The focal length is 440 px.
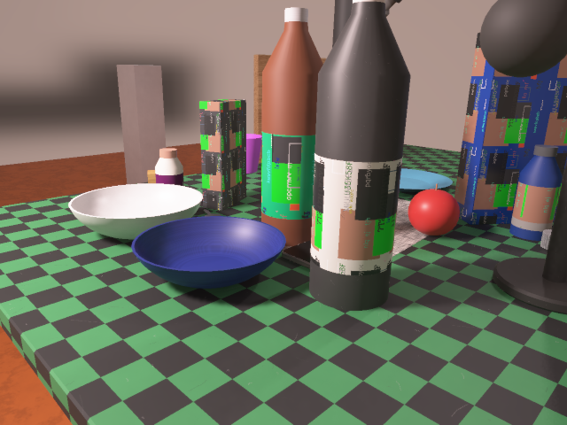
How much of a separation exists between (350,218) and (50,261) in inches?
15.14

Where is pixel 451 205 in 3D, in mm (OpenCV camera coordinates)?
(244, -10, 645)

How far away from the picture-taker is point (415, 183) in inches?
38.82

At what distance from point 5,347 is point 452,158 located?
1.590 meters

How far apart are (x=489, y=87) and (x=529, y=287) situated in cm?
32.9

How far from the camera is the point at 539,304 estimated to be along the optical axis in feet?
1.534

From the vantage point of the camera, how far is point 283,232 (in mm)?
619

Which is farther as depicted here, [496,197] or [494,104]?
[496,197]

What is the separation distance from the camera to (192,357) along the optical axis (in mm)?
379

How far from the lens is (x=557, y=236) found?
0.489m

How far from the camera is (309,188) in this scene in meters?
0.605

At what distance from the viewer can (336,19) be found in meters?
1.115

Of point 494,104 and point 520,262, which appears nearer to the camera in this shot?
point 520,262

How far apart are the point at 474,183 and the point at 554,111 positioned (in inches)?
6.33

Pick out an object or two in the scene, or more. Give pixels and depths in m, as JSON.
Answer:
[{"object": "box", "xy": [223, 152], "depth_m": 0.754}, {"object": "bowl", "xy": [208, 250], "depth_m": 0.586}, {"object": "bottle", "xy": [358, 162], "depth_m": 0.412}]

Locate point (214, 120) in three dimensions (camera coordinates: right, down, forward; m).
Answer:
(-0.113, -0.152, 0.735)

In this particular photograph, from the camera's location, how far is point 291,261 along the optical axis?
0.575 m

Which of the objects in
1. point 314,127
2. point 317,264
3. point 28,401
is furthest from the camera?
point 28,401
